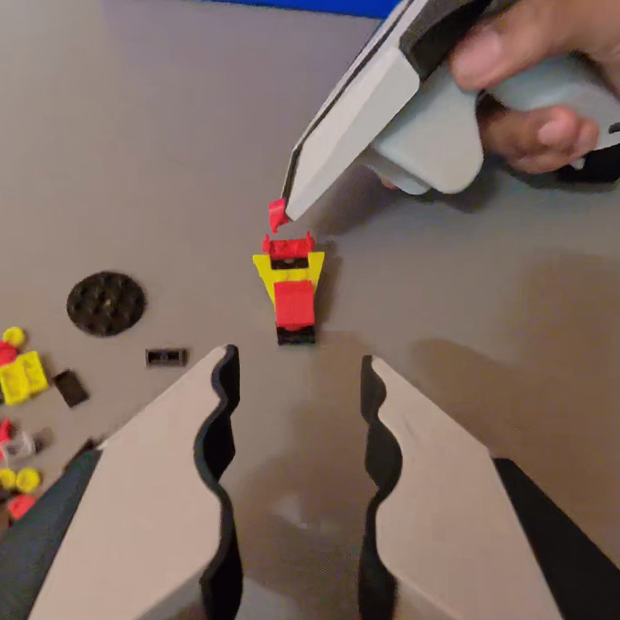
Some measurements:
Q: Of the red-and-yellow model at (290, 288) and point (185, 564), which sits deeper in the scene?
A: The red-and-yellow model at (290, 288).
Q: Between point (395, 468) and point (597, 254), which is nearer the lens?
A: Point (395, 468).
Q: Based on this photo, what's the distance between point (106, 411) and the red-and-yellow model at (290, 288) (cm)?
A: Around 9.0 centimetres.
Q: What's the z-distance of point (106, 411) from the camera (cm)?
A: Around 18.8 centimetres.
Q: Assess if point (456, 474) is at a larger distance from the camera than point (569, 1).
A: No.
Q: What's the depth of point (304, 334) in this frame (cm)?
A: Around 20.5 centimetres.
